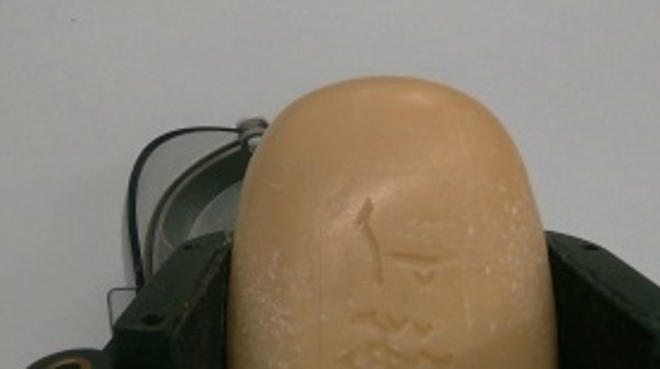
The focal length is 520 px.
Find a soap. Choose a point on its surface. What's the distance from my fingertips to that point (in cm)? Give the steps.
Where the fingertips would meet: at (373, 272), depth ≈ 11.4 cm
Soap: at (394, 339), depth ≈ 7.3 cm
Ahead = object depth − fingertip depth = 7.3 − 11.4 = -4.1 cm
Right of the fingertips ≈ 0.0 cm
Down from the fingertips ≈ 0.7 cm
Total distance = √(ahead² + right² + down²) = √((-4.1)² + 0.0² + 0.7²) = 4.2 cm
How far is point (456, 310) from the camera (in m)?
0.074
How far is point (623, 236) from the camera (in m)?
0.201
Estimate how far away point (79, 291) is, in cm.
17.5
